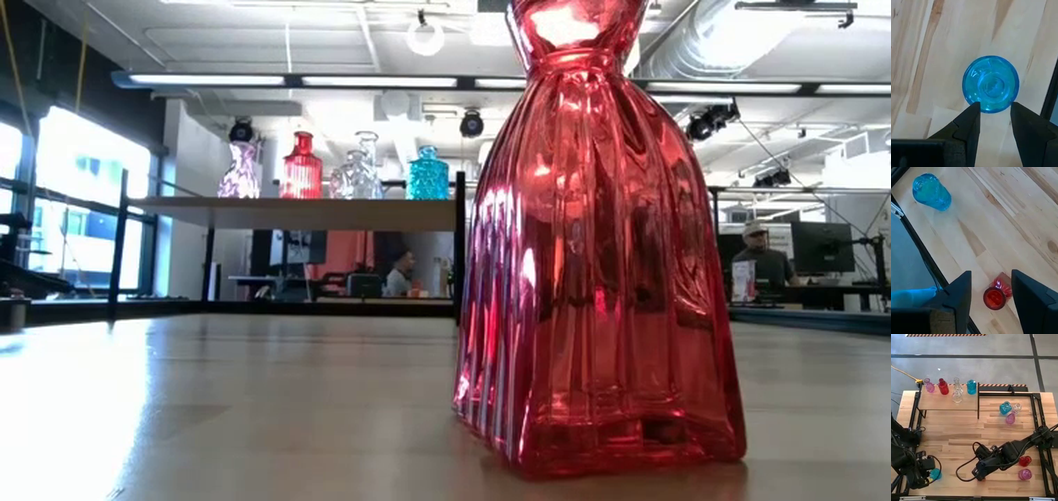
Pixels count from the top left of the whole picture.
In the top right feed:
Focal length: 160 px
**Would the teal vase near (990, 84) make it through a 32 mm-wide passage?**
No

